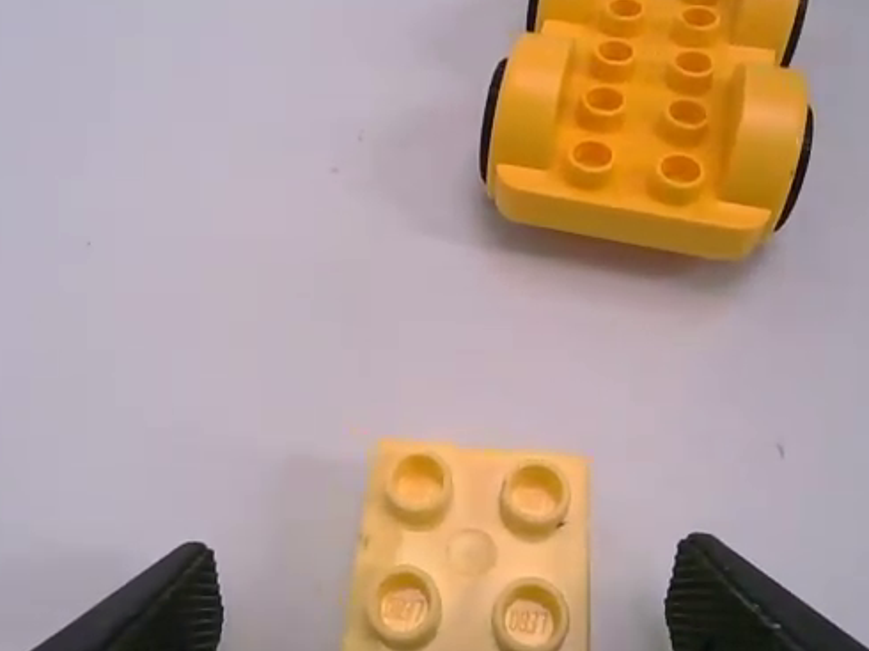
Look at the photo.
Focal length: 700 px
The off-center distance of the yellow wheeled chassis at pixel (x=641, y=128) from the gripper centerline is 1.5 in to the right.
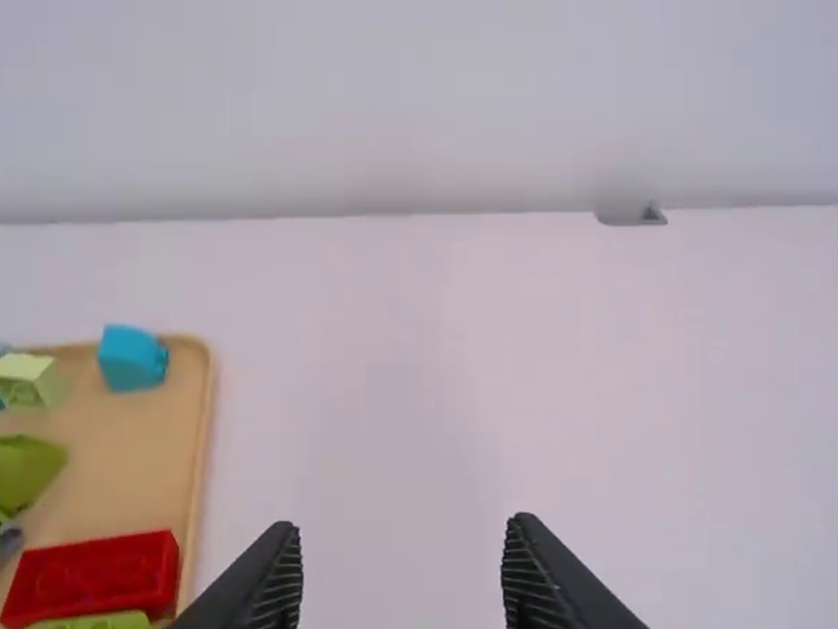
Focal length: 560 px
The off-center distance of the blue block at pixel (x=131, y=358) from the gripper centerline is 6.6 in to the left.
